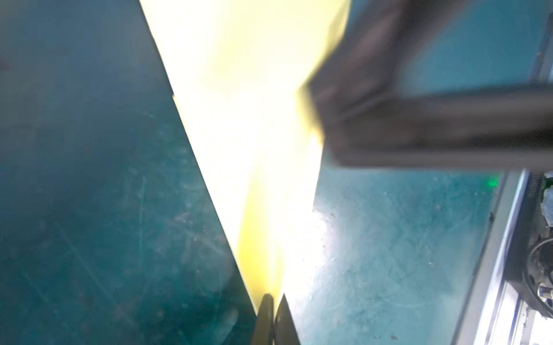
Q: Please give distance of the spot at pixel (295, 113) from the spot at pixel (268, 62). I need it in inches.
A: Estimated: 1.3 inches.
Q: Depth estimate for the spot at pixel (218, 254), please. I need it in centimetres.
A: It's roughly 9.5 centimetres from the lens.
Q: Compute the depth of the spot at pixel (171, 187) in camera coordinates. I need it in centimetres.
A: 9.2 centimetres.
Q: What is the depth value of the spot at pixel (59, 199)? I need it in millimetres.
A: Looks like 79 millimetres.
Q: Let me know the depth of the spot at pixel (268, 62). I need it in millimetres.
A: About 113 millimetres from the camera.
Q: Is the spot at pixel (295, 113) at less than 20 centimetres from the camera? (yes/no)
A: yes
